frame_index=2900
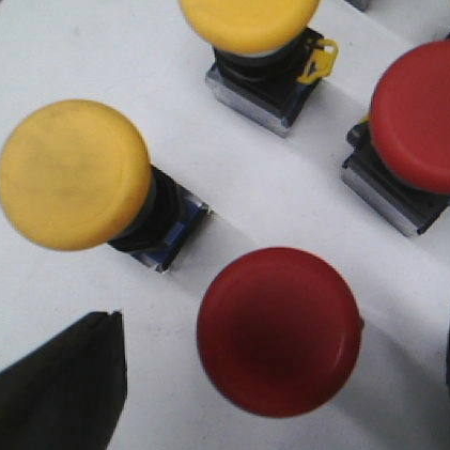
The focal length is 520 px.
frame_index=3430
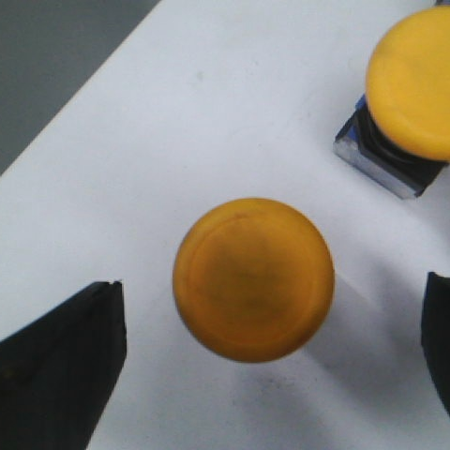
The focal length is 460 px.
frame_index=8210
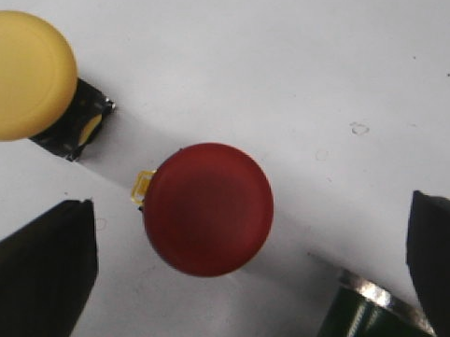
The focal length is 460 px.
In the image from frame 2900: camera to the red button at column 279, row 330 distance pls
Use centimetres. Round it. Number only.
12
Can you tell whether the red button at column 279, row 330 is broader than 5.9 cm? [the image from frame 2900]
No.
